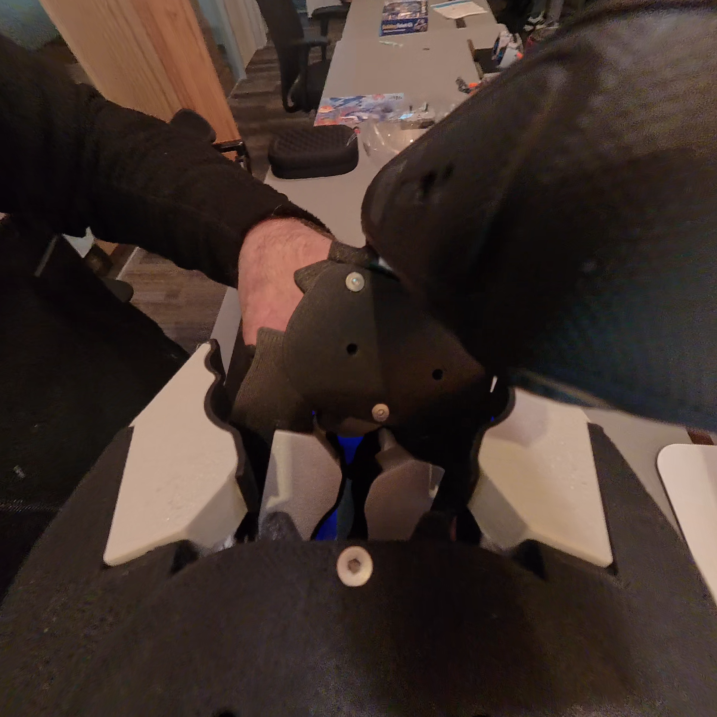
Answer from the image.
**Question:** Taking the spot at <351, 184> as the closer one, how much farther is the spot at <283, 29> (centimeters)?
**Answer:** 116.5 centimeters

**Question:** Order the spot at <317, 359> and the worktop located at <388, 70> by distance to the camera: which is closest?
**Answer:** The spot at <317, 359>

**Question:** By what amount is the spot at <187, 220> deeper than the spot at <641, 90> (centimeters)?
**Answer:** 17.0 centimeters

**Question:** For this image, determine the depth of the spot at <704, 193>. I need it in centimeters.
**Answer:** 2.9 centimeters

